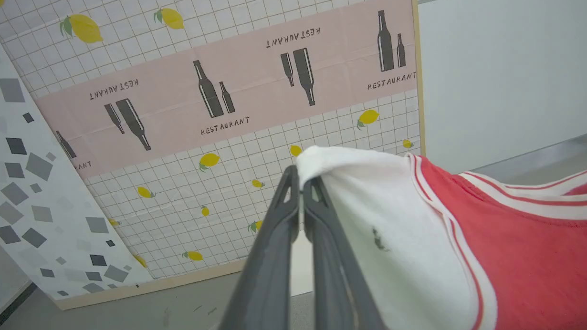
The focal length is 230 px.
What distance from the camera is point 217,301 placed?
96.7 centimetres

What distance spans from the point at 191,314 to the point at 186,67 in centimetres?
95.0

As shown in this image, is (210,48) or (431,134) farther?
(431,134)

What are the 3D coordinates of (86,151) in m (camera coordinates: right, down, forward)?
(-0.724, -0.046, 0.784)

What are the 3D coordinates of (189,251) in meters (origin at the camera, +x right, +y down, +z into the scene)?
(-0.447, 0.373, 1.005)

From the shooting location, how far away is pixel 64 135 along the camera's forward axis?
2.467 feet

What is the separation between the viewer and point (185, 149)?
812 millimetres

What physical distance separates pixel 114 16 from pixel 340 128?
772mm

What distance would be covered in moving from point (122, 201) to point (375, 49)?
1063mm

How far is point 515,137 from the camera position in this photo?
3.713 ft

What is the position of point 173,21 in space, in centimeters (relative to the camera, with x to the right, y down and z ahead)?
(-34.9, -41.9, 64.7)

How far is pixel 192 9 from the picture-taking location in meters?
0.639

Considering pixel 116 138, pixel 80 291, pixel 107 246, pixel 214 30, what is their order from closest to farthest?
pixel 214 30 → pixel 116 138 → pixel 107 246 → pixel 80 291

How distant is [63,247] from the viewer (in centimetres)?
94.2

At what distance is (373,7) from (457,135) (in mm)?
761

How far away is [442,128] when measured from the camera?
1074 mm

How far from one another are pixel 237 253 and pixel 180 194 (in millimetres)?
363

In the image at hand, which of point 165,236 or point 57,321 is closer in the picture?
point 165,236

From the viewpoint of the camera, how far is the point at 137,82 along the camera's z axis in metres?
0.706

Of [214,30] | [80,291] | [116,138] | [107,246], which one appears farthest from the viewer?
[80,291]

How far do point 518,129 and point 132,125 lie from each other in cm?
169.9

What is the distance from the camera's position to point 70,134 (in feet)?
2.470
